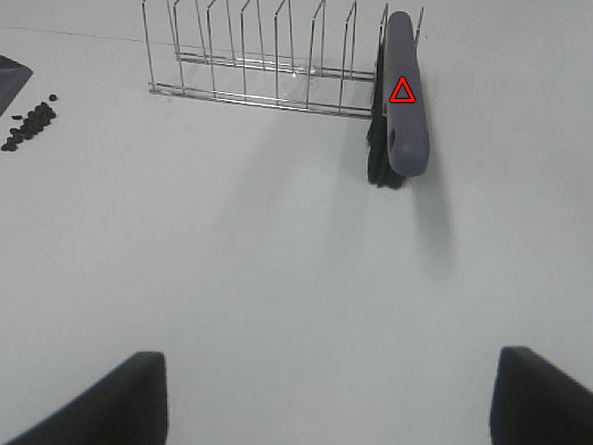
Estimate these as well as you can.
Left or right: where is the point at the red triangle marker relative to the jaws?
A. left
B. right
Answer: B
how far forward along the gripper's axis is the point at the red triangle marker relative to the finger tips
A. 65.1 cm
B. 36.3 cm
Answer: B
